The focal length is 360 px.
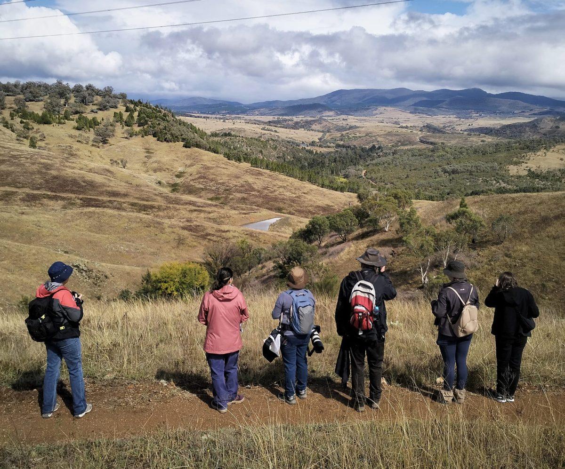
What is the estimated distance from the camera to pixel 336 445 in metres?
3.04

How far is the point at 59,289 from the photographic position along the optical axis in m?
3.91

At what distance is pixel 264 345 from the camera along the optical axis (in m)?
4.36

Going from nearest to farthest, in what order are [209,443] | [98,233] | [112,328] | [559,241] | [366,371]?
[209,443], [366,371], [112,328], [559,241], [98,233]

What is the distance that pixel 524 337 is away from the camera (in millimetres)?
4508

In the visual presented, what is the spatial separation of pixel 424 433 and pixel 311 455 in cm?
102

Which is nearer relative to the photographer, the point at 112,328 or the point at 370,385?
the point at 370,385

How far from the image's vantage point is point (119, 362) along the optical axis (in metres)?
5.13

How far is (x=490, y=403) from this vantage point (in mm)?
4445

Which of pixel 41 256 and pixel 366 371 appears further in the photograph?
pixel 41 256

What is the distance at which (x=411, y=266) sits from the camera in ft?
83.6

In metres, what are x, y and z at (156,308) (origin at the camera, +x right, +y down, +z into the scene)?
(-2.76, 1.62, 7.85)

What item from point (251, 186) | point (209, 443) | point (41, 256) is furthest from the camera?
point (251, 186)

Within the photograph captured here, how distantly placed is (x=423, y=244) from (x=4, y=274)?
26.6m

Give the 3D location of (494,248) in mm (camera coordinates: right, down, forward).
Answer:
(14045, 935, 23734)

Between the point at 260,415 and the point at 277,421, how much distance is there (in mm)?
712

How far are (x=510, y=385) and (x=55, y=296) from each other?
5515mm

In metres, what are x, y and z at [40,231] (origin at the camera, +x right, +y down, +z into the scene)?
(-23.29, -0.32, 34.53)

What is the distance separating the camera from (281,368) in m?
5.18

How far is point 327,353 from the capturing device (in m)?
5.75

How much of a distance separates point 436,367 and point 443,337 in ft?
3.21

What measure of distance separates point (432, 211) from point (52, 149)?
3045 inches

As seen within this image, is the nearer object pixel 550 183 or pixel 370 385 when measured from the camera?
pixel 370 385
